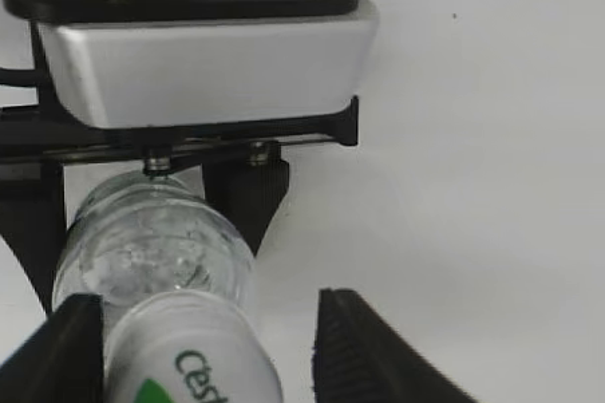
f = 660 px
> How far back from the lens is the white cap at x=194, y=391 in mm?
106
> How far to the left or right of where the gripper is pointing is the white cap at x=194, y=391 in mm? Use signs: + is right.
-3
